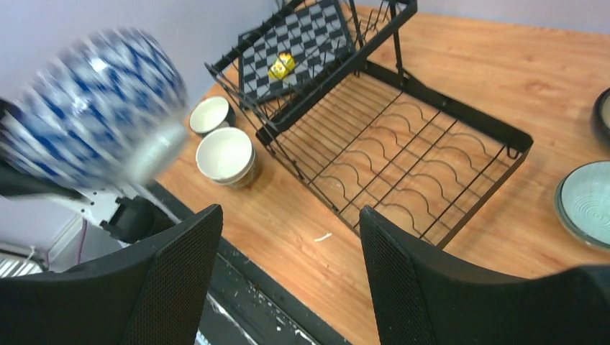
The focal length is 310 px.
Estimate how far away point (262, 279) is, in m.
0.565
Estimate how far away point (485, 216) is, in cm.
48.4
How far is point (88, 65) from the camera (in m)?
0.163
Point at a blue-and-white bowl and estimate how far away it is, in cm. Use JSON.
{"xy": [94, 132], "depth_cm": 16.6}
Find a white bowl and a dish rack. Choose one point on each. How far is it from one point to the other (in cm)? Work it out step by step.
White bowl: pixel (225, 150), depth ≈ 67.4 cm
Dish rack: pixel (388, 147), depth ≈ 60.2 cm
Gap across the image ≈ 33.5 cm
Depth gap = 67.4 - 60.2 = 7.2 cm
Total distance = √(gap across the image² + depth gap²) = √(33.5² + 7.2²) = 34.3 cm
